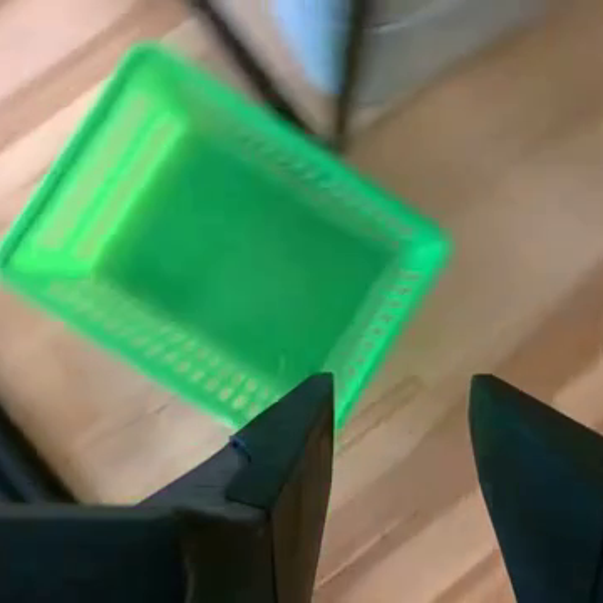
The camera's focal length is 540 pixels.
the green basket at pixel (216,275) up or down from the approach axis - Down.
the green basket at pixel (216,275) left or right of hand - Left.
